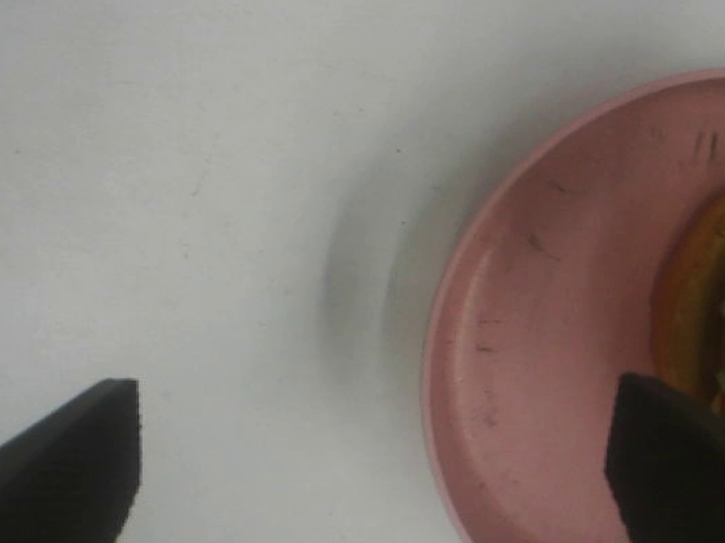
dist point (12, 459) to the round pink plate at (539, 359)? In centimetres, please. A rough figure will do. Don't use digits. eighteen centimetres
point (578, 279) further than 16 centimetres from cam yes
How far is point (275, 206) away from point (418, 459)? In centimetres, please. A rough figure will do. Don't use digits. ten centimetres
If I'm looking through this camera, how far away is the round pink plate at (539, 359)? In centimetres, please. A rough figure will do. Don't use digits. twenty-three centimetres
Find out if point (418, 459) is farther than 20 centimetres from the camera yes
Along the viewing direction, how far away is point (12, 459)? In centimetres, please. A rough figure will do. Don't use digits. nine centimetres
